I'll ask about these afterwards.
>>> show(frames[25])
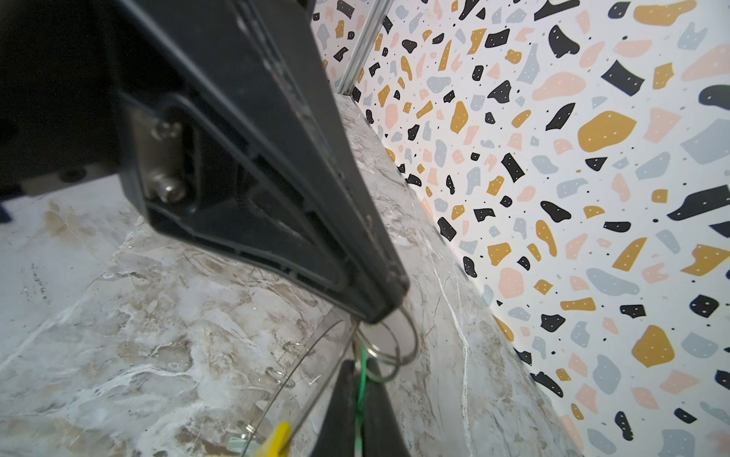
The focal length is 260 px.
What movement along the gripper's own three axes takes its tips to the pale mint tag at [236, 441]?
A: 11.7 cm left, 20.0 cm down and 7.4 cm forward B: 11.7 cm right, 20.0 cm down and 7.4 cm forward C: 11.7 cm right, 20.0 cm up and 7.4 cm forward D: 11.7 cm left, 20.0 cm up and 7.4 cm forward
A: 11.7 cm left, 20.0 cm down and 7.4 cm forward
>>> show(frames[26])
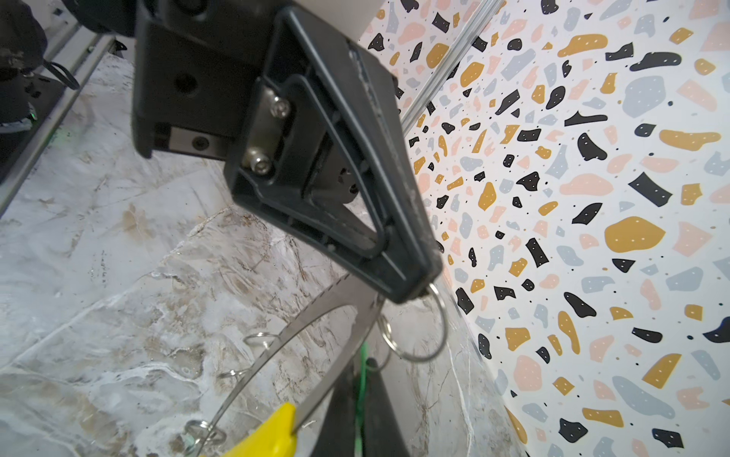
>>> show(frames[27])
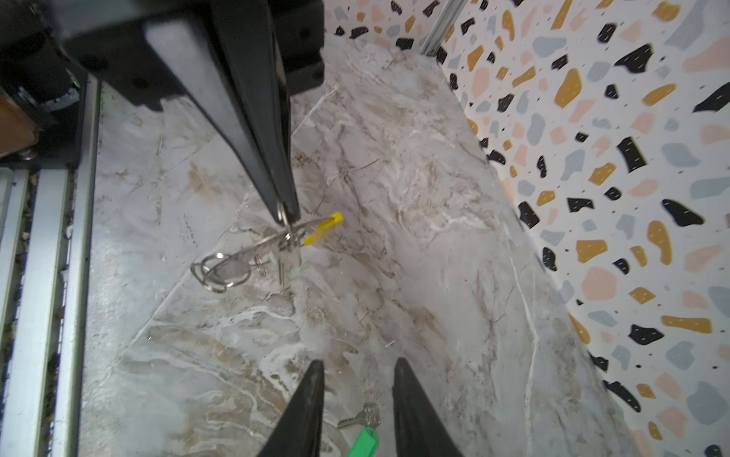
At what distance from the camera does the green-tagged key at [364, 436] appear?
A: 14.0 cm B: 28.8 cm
B: 28.8 cm
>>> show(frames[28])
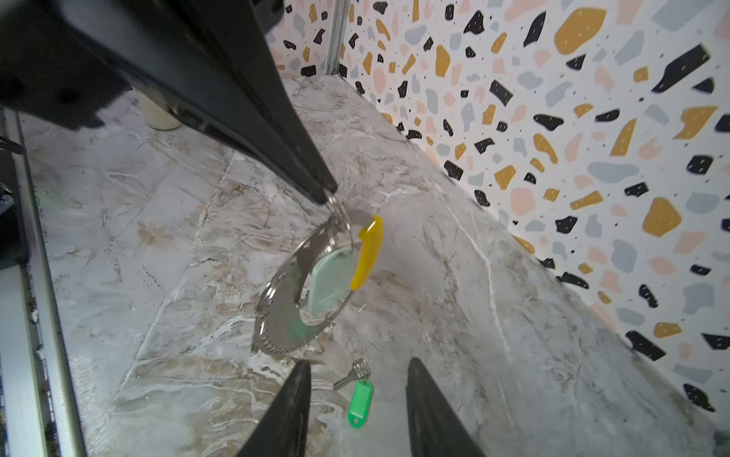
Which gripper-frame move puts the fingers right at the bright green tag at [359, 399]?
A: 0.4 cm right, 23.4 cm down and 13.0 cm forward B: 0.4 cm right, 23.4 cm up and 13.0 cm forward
A: 0.4 cm right, 23.4 cm down and 13.0 cm forward
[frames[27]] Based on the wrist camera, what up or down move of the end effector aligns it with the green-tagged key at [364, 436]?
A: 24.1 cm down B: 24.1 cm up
A: 24.1 cm down
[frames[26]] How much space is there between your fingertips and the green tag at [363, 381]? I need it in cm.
1.5 cm
